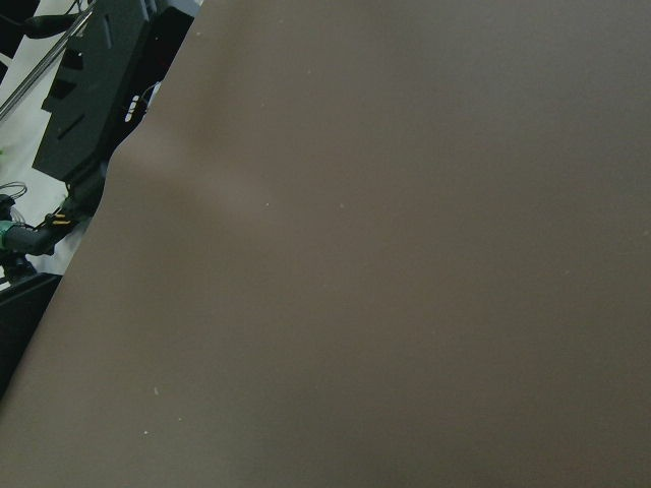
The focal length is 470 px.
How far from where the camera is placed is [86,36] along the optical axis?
557 millimetres

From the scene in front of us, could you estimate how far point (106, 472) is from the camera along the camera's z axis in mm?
416

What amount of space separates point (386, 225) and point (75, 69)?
456 mm

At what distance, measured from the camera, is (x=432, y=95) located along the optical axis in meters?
0.32

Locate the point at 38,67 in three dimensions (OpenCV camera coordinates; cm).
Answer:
(-46.8, -29.2, 76.6)

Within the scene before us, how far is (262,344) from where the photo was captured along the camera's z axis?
0.35 metres

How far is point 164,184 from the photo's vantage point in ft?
1.49

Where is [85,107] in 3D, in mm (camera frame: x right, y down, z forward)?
(-266, -155, 523)

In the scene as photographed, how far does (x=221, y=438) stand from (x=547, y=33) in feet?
1.17

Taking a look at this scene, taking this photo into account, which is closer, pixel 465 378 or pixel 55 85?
pixel 465 378

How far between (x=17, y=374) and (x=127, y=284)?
0.20 m

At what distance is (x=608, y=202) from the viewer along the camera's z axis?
0.25m

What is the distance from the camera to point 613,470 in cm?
22.7

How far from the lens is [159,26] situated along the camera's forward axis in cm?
51.4

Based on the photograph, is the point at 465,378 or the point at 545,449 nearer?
the point at 545,449

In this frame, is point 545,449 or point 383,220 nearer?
point 545,449

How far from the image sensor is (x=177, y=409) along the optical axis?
0.39 meters

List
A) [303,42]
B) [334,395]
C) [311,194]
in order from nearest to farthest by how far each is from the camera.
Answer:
[334,395], [311,194], [303,42]

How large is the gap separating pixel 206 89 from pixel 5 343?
0.35 m

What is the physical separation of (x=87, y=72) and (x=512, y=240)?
0.50m

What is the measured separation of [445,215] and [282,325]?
0.14m

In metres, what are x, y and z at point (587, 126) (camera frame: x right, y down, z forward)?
(0.147, -0.068, 0.266)

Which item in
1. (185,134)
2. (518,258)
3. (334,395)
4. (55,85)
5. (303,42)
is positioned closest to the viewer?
(518,258)
